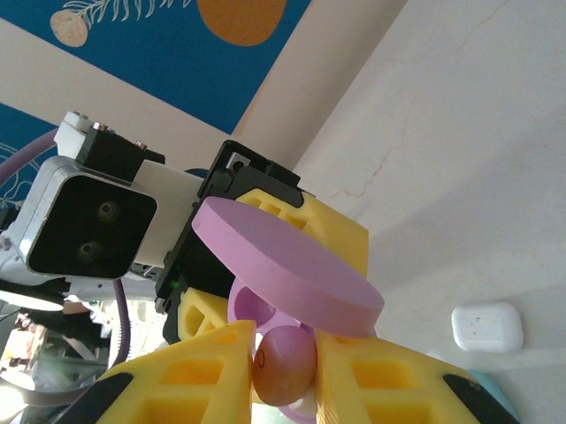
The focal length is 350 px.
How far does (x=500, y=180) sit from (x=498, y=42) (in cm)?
19.0

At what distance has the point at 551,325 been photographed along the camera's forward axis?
296 mm

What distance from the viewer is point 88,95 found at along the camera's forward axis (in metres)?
0.583

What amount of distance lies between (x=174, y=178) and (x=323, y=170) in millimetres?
481

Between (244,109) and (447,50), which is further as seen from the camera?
(244,109)

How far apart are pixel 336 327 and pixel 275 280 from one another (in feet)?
0.054

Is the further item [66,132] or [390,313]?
[390,313]

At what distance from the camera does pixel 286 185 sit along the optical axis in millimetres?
132

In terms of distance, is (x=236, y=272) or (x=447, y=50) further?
(x=447, y=50)

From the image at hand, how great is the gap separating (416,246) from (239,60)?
44.4 centimetres

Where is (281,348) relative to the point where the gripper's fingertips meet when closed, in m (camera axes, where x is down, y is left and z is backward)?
(-0.003, 0.001, 0.016)

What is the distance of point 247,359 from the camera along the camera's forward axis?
0.070 metres

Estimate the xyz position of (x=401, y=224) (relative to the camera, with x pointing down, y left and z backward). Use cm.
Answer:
(1.9, -16.0, -45.4)

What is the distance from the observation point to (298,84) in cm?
68.2

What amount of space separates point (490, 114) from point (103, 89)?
58.5cm

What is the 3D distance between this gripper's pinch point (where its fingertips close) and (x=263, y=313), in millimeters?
26

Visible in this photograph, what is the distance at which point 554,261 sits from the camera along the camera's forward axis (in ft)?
1.014

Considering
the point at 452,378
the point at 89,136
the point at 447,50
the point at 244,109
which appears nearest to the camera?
the point at 452,378

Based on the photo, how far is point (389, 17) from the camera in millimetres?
662

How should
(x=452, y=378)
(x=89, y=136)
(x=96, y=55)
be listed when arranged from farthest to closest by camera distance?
(x=96, y=55), (x=89, y=136), (x=452, y=378)

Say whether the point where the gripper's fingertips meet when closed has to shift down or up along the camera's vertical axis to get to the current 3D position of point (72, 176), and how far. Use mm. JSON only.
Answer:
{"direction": "up", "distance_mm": 46}

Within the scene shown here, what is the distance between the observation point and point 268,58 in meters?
0.636

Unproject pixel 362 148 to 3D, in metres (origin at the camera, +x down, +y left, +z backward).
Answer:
(-0.101, -0.134, -0.565)

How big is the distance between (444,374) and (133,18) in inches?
25.15

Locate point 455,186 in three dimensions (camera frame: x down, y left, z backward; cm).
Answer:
(-2.8, -20.9, -41.0)

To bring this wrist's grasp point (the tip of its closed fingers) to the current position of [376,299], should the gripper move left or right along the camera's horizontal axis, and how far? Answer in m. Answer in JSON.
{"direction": "right", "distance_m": 0.021}

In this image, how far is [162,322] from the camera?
79.7 cm
